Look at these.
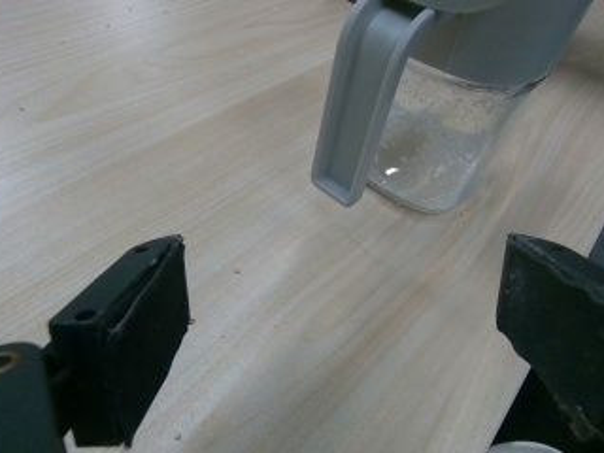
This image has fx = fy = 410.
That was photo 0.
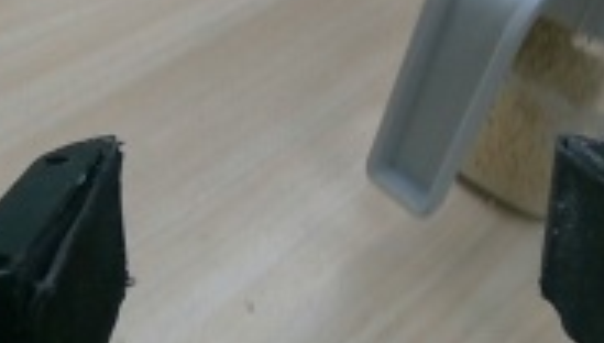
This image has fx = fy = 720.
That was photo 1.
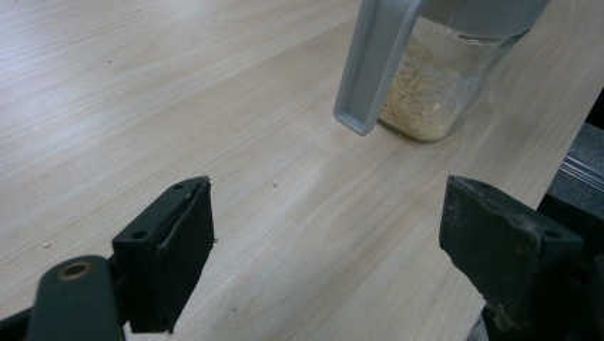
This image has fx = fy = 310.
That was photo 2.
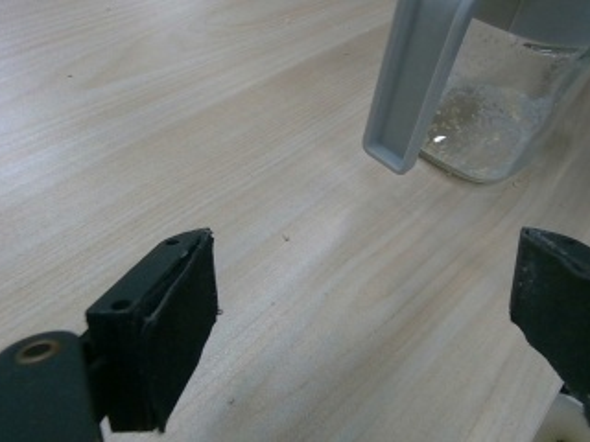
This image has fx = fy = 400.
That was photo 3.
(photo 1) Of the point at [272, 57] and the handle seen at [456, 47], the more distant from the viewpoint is the point at [272, 57].
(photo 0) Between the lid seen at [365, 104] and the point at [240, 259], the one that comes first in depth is the lid seen at [365, 104].
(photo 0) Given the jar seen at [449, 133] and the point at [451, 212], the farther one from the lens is the point at [451, 212].
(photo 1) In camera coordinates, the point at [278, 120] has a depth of 23.1 centimetres.
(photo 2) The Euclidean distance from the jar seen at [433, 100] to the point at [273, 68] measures 11.1 centimetres.
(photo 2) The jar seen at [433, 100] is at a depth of 15.9 centimetres.
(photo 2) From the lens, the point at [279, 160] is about 16.8 centimetres away.
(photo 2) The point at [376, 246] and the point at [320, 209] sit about 3.2 centimetres from each other.
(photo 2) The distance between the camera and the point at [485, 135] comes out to 19.4 centimetres.
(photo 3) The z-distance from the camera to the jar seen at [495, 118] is 14.9 centimetres.
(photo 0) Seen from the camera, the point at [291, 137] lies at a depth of 22.0 centimetres.
